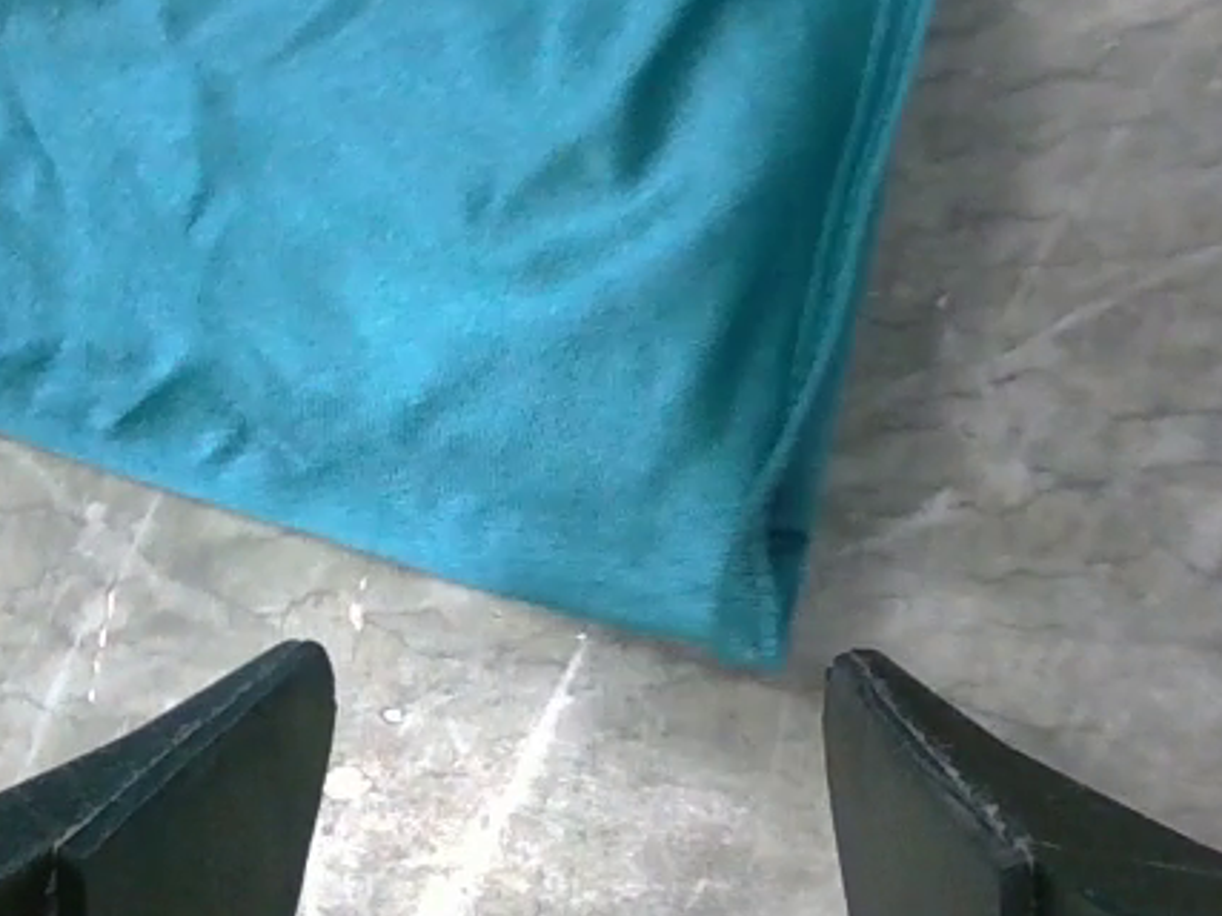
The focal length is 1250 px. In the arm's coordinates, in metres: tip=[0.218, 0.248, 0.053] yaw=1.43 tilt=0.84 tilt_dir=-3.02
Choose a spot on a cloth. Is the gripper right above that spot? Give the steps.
Cloth: at (296, 161)
Going straight down, the gripper lands at: (671, 619)
Gap right in the picture ≈ -0.063 m
Gap up in the picture ≈ 0.073 m
Picture right, in the arm's axes = (cos(yaw), sin(yaw)) = (cos(1.43), sin(1.43)) = (0.140, 0.990)
Picture up, in the arm's axes = (-sin(yaw), cos(yaw)) = (-0.990, 0.140)
Move = gap right × picture right + gap up × picture up = -0.063 × (0.140, 0.990) + 0.073 × (-0.990, 0.140) = (-0.081, -0.052) m
Goal = tip + move = (0.218, 0.248) + (-0.081, -0.052) = (0.137, 0.196) m
Distance to move = √((-0.081)² + (-0.052)²) = 0.096 m
Lined up (within 0.02 m)? 0.096 ≥ 0.02, so no
